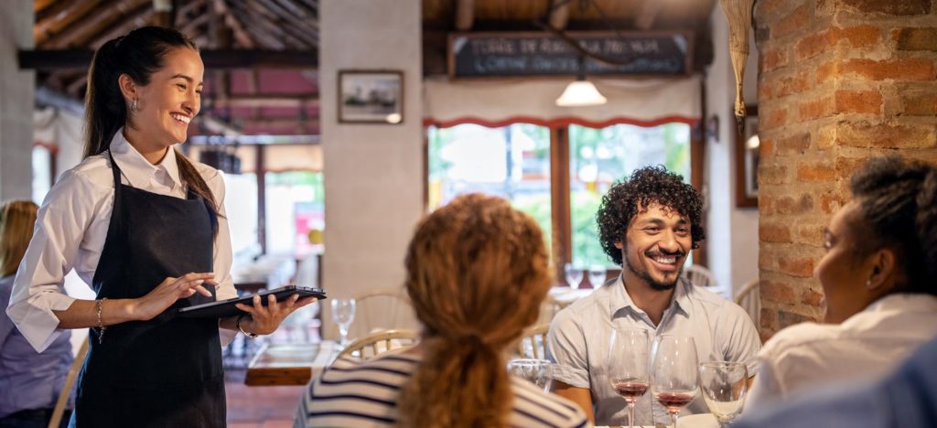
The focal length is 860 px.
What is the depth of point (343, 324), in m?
3.689
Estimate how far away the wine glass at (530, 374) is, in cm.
179.7
